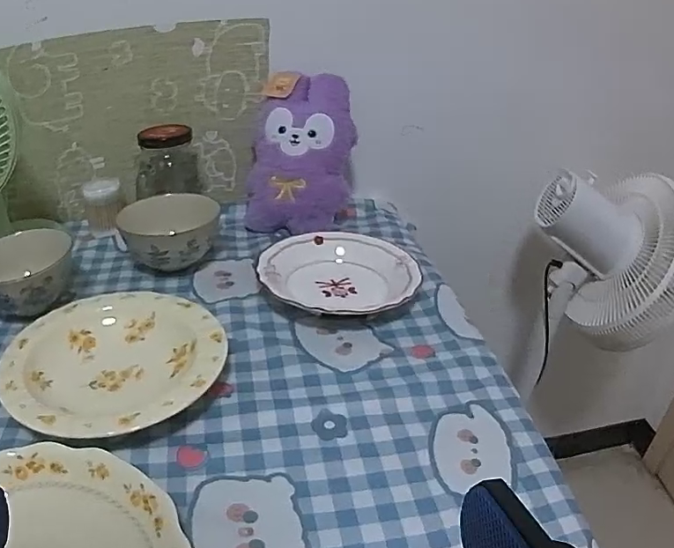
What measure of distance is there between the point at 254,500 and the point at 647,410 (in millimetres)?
1363

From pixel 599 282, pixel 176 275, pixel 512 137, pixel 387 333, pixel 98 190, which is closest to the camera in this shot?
pixel 387 333

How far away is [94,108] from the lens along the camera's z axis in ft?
2.26

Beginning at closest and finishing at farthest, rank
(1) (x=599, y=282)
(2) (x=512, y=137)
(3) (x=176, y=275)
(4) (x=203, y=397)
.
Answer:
(4) (x=203, y=397) → (3) (x=176, y=275) → (1) (x=599, y=282) → (2) (x=512, y=137)

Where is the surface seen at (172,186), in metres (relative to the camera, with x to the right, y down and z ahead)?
(-0.210, -0.116, 0.675)

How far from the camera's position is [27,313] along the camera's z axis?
0.51m

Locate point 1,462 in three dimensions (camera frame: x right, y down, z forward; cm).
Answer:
(-23.5, 13.2, 31.4)

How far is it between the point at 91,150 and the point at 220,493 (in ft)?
1.85

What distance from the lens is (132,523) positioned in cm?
30.4

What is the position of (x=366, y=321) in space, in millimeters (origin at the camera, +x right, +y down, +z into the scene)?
(31, 48, 554)

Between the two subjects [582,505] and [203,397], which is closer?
[203,397]

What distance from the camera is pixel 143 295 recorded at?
1.715 feet

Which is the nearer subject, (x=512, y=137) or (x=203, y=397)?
(x=203, y=397)

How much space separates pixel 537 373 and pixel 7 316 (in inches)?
32.01

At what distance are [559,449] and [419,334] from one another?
1002 millimetres

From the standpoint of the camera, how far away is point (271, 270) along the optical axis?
59.2cm

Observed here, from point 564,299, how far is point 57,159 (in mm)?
800

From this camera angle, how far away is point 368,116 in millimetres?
786

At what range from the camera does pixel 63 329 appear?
0.47 m

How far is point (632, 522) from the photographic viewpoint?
114.0 cm

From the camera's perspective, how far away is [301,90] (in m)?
0.70

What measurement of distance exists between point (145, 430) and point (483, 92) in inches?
27.27

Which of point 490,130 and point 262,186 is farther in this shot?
point 490,130
